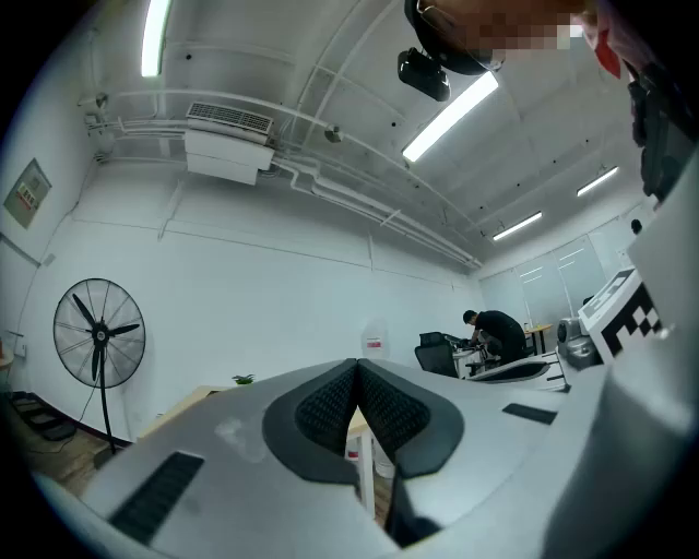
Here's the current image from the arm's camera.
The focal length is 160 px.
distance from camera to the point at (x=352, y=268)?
84.6 in

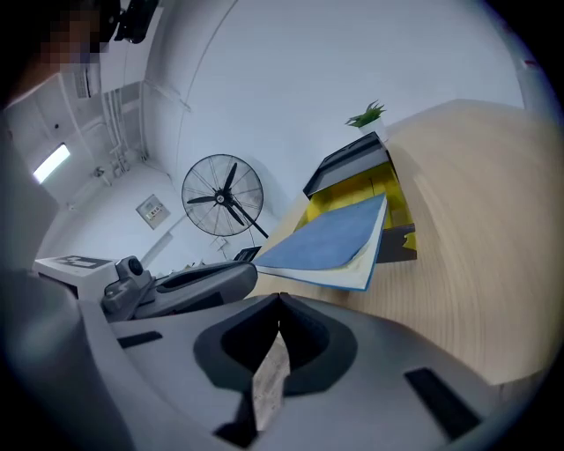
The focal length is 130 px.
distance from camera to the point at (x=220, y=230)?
48.8 in

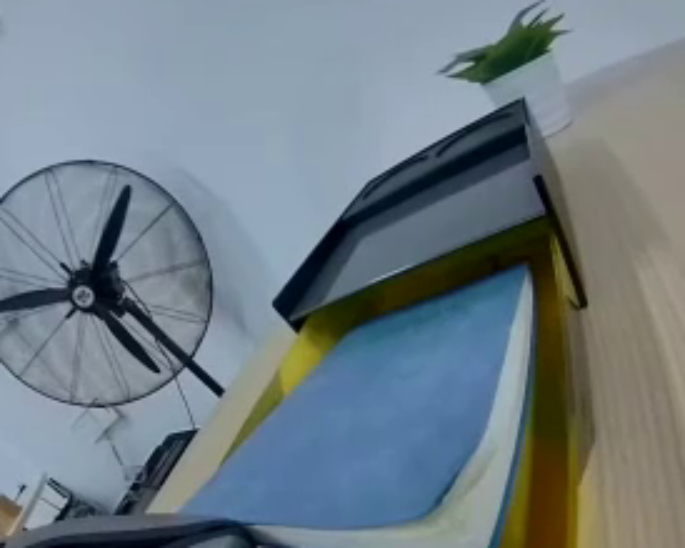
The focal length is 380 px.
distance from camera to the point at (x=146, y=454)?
91.3 in

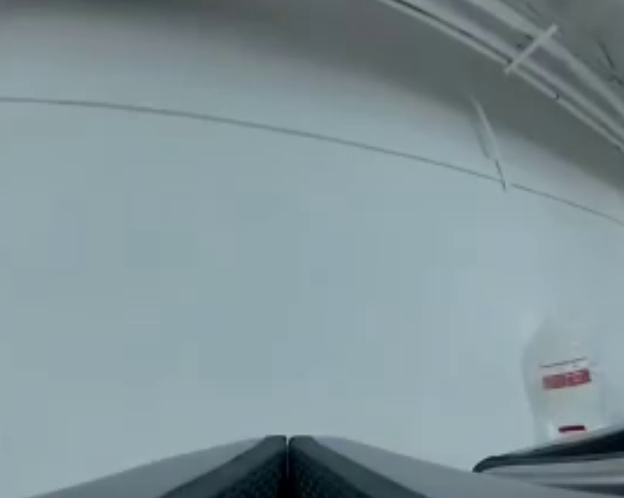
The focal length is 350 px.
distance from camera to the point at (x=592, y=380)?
43.4 in

